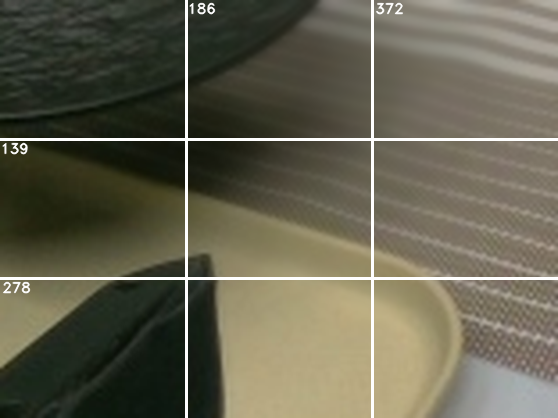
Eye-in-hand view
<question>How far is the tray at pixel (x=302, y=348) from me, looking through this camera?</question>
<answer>About 0.208m</answer>
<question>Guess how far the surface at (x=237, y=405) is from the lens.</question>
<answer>About 0.197m</answer>
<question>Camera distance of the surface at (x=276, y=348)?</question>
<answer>About 0.209m</answer>
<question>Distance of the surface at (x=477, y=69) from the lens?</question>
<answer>About 0.322m</answer>
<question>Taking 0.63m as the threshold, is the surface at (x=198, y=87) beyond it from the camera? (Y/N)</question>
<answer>N</answer>
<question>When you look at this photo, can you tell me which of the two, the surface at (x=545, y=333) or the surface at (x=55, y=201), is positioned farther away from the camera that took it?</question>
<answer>The surface at (x=55, y=201)</answer>
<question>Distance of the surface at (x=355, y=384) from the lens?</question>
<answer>About 0.195m</answer>
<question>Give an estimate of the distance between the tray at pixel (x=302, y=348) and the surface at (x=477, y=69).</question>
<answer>About 0.168m</answer>
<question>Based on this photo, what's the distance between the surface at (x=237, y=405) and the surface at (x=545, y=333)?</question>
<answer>About 0.082m</answer>
